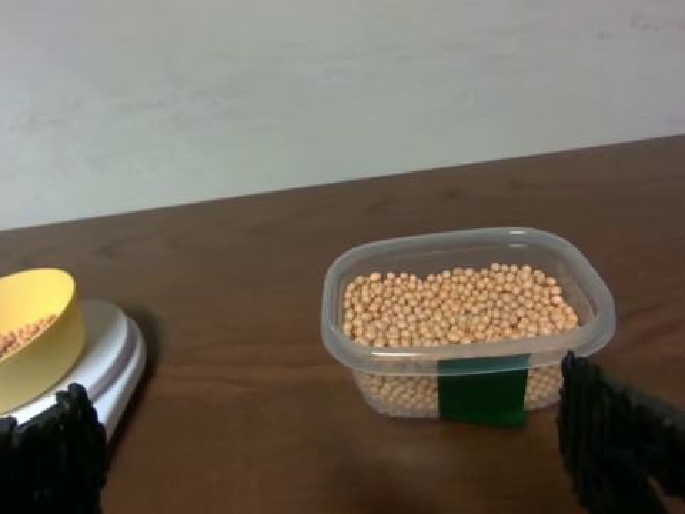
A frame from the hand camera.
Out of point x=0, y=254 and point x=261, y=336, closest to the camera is point x=261, y=336.
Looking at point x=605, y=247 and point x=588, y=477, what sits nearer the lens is point x=588, y=477.
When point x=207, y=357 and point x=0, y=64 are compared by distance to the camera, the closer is point x=207, y=357.
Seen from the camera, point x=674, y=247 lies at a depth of 40.4 cm.
